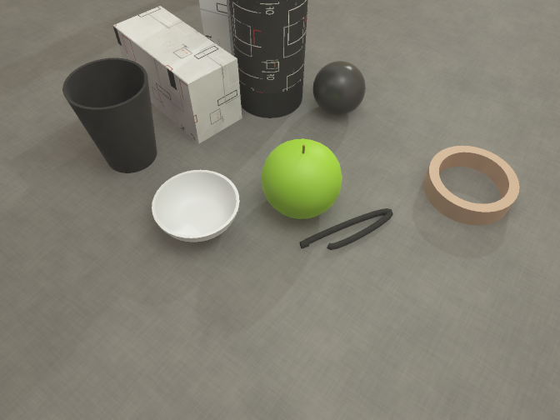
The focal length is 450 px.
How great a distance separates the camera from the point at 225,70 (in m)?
0.514

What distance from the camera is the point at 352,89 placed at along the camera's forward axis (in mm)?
543

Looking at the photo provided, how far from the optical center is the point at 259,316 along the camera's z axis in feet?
1.385

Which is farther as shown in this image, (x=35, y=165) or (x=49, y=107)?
(x=49, y=107)

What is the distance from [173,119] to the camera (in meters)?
0.576

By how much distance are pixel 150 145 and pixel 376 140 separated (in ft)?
0.895

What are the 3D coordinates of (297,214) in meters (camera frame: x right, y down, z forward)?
(0.018, 0.005, 0.455)

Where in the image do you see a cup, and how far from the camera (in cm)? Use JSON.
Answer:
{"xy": [118, 122], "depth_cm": 45.8}

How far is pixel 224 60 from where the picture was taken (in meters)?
0.512

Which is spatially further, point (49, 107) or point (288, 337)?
point (49, 107)

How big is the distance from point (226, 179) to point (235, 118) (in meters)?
0.127

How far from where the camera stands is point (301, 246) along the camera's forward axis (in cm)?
46.5

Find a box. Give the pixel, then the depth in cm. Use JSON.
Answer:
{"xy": [183, 72], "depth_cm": 49.8}

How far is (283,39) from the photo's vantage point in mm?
502

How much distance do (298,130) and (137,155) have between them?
199mm

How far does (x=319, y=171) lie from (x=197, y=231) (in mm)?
143

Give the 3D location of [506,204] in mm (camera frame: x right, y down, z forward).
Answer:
(239, -6, 474)

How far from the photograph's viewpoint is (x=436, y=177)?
496 millimetres

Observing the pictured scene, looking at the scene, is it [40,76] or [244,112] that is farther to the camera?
[40,76]
